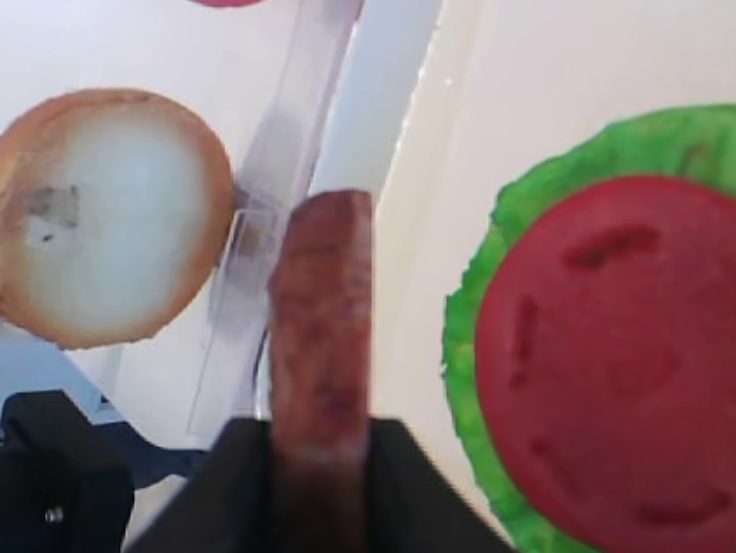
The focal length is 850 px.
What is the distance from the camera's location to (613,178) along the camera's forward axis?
203mm

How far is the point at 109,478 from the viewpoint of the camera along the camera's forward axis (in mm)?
413

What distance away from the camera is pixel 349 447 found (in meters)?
0.103

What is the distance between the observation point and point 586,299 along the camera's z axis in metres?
0.198

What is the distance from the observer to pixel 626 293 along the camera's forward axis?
191 millimetres

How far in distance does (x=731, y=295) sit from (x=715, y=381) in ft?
0.057

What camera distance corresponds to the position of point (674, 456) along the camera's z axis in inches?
7.20

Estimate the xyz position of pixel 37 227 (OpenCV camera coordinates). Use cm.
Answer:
(-10.7, -1.6, 27.0)

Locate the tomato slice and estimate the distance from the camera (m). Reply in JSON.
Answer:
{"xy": [651, 370], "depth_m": 0.187}

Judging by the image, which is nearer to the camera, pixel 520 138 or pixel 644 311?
pixel 644 311

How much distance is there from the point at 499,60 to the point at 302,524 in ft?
0.592

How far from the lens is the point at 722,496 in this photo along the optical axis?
0.576 feet

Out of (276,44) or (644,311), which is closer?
(644,311)

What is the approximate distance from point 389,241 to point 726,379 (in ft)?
0.417

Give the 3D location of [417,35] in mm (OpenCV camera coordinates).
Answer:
(15, -74, 266)

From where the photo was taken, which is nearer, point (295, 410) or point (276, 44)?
point (295, 410)

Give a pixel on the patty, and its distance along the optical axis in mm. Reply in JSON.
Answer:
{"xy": [321, 300], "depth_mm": 108}

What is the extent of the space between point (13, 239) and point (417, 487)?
0.689 ft

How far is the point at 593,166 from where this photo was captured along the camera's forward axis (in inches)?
8.13
